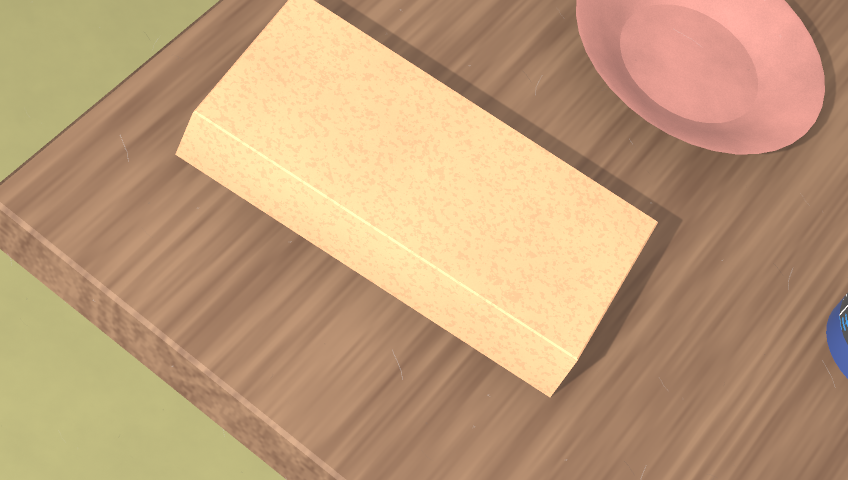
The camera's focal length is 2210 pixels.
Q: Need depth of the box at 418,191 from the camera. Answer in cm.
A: 107.4 cm
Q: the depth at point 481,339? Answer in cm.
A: 106.9 cm
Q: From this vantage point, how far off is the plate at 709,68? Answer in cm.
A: 124.2 cm
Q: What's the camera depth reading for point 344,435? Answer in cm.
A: 102.2 cm
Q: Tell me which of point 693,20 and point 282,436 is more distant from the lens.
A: Point 693,20
